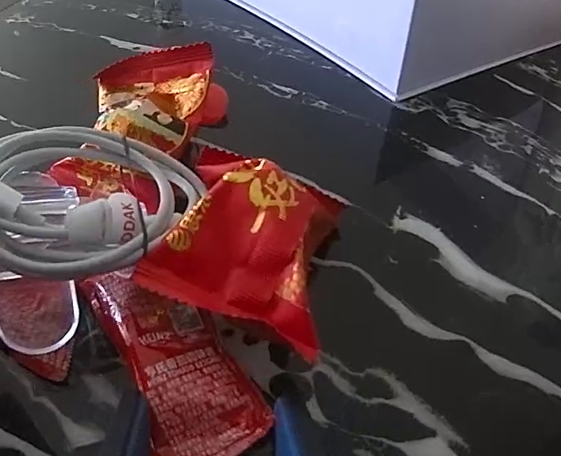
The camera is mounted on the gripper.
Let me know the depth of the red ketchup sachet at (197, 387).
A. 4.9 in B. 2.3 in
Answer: A. 4.9 in
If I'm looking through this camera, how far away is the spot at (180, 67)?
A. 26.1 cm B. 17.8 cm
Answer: B. 17.8 cm
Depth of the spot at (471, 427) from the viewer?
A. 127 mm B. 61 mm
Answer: A. 127 mm
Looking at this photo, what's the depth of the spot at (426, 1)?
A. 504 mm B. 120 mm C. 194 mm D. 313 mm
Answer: C. 194 mm
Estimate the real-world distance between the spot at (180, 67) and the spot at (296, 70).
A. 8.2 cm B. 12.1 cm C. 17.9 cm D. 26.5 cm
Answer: A. 8.2 cm
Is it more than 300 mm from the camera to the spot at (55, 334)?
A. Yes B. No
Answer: B. No
